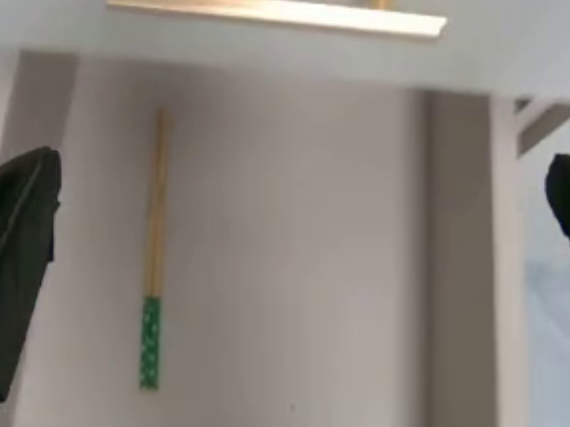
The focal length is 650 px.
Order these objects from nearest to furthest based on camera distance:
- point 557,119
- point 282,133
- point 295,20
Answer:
point 295,20
point 557,119
point 282,133

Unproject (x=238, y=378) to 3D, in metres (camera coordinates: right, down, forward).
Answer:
(-0.036, 0.126, 0.498)

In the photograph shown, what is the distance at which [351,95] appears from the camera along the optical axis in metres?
0.555

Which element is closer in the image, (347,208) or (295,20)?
(295,20)

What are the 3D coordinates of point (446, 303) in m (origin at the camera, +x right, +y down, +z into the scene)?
(0.118, 0.066, 0.483)

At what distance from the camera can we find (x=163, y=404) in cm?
49.1

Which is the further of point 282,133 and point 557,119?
point 282,133

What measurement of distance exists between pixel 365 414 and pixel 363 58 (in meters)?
0.282

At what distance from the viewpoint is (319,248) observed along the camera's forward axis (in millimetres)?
524

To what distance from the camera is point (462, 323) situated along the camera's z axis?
1.475ft

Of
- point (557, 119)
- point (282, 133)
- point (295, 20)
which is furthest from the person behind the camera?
point (282, 133)

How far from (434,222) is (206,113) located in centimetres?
20.8

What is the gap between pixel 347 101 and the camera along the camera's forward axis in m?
0.554

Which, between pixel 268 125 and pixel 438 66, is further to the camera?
pixel 268 125

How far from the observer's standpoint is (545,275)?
3.047 ft

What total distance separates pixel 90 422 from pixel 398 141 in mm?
330

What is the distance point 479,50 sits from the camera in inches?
13.20

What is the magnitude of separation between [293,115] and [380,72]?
0.195 metres

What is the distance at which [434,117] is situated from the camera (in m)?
0.532

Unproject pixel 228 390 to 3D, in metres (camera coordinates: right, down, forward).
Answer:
(-0.043, 0.134, 0.496)

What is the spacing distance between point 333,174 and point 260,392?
7.19 inches

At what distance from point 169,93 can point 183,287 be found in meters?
0.165

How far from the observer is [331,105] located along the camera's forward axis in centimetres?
55.2
